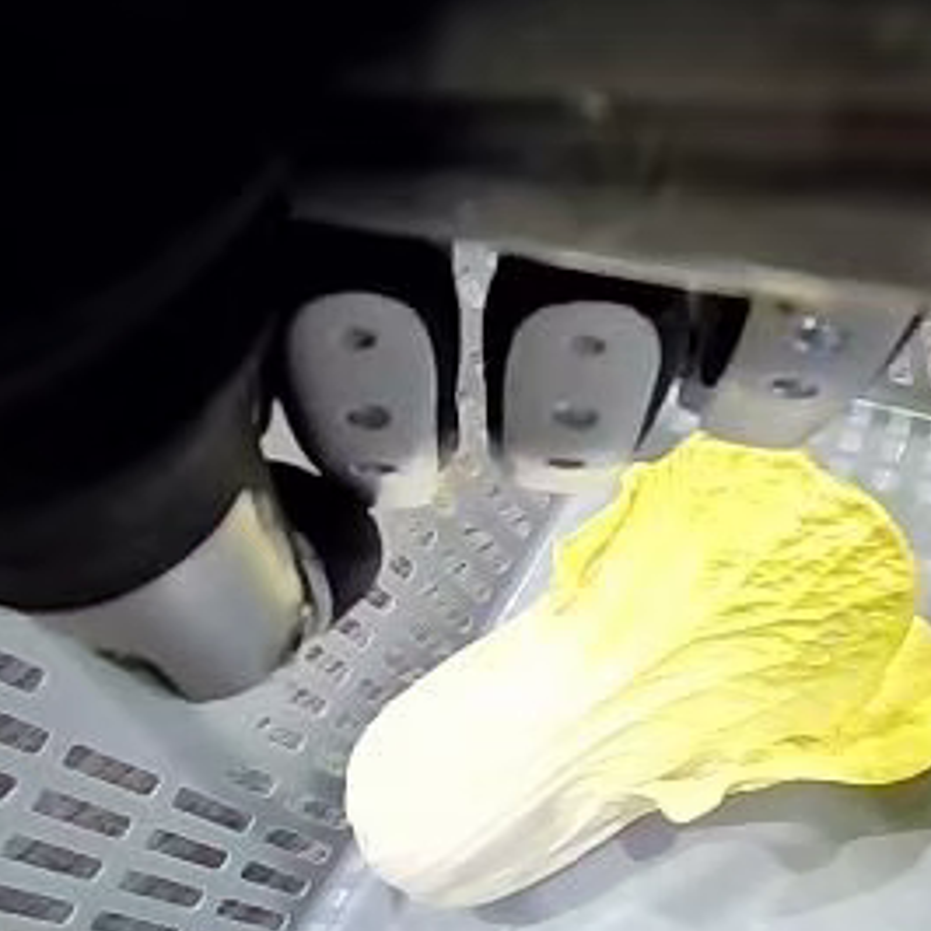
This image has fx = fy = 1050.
| the pale napa cabbage span across | 87 mm. |
| the pale napa cabbage camera distance | 282 mm. |
| the pale napa cabbage length | 158 mm. |
